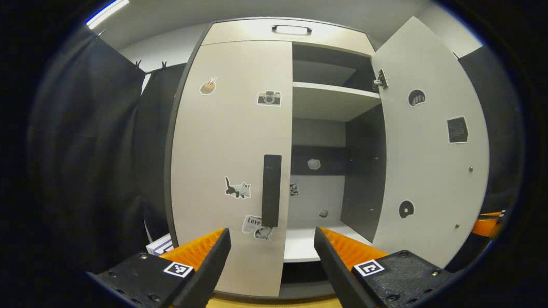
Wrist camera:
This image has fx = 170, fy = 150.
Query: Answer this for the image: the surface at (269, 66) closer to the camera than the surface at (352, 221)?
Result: Yes.
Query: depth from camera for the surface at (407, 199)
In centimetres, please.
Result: I'd say 25.3 centimeters.
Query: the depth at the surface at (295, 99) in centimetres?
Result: Maybe 43.2 centimeters.
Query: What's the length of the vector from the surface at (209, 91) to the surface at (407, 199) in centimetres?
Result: Around 51.2 centimeters.
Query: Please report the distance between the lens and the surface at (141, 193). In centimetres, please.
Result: 79.0 centimeters or so.
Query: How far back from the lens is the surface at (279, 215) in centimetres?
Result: The surface at (279, 215) sits about 30.6 centimeters away.
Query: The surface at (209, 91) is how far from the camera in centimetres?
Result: About 32.8 centimeters.
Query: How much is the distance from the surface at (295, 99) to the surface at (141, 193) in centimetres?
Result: roughly 108.7 centimeters
